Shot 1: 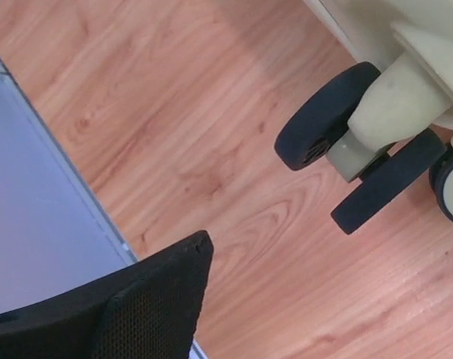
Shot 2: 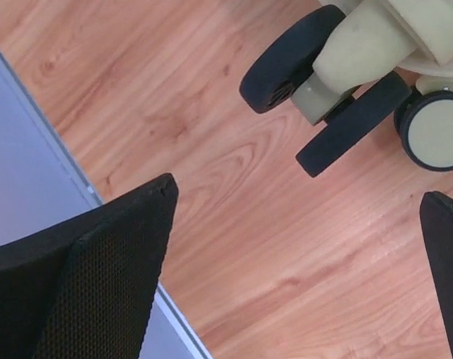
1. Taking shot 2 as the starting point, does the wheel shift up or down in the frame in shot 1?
down
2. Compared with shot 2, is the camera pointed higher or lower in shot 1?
higher
